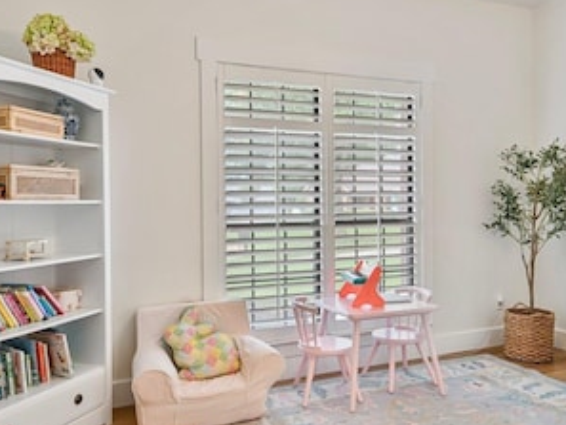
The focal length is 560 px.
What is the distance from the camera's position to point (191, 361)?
302cm

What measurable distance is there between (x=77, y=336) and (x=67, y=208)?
669 millimetres

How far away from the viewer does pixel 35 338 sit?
2907 millimetres

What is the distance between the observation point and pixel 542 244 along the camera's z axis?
4.09m

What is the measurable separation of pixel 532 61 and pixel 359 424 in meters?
3.14

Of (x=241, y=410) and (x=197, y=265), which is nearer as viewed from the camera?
(x=241, y=410)

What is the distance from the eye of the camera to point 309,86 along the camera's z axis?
3.65 metres

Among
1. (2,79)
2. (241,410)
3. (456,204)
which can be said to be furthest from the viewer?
(456,204)

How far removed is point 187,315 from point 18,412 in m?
0.99

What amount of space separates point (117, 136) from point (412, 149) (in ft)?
6.47

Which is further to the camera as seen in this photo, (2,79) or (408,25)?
(408,25)

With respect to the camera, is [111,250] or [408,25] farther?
[408,25]

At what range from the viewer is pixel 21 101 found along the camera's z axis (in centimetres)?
301

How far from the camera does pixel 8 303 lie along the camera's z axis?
2586mm

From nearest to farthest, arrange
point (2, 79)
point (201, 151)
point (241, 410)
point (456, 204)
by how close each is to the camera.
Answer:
1. point (2, 79)
2. point (241, 410)
3. point (201, 151)
4. point (456, 204)

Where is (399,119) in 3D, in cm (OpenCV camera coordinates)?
(83, -66, 390)

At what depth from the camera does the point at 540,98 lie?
4228 mm

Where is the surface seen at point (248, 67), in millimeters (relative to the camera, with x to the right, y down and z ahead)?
(-195, -898, 3515)

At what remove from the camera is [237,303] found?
340 cm

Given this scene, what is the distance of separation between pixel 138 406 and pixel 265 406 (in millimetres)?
660

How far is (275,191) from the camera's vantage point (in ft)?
11.7

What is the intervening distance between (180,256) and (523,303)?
8.81 ft

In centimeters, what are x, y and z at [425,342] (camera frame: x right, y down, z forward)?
(87, 78, 333)
